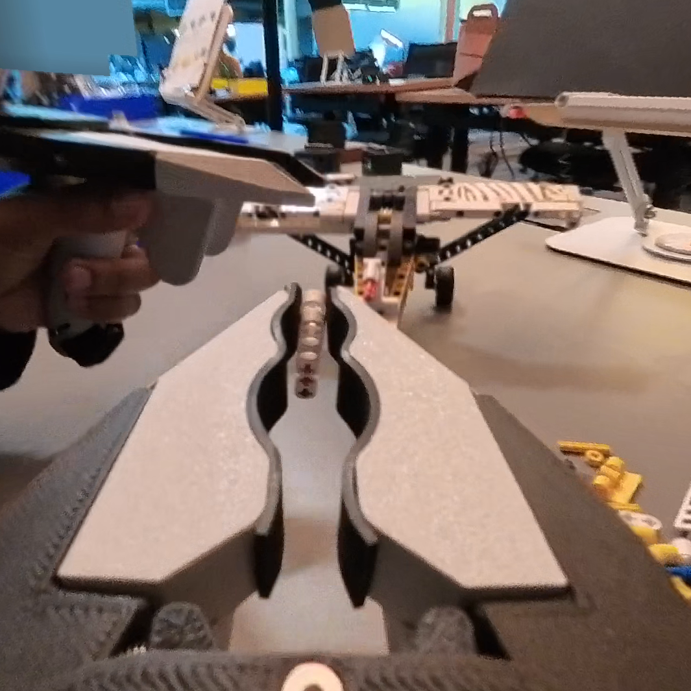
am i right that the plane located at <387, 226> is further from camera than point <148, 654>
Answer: Yep.
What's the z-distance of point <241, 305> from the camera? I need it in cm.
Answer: Point <241, 305> sits about 43.9 centimeters away.
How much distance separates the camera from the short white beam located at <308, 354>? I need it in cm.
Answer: About 13.6 centimeters from the camera.
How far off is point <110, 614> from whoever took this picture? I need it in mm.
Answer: 60 millimeters or so.
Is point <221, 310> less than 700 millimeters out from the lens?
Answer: Yep.
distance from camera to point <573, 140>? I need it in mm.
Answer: About 1938 millimeters from the camera.
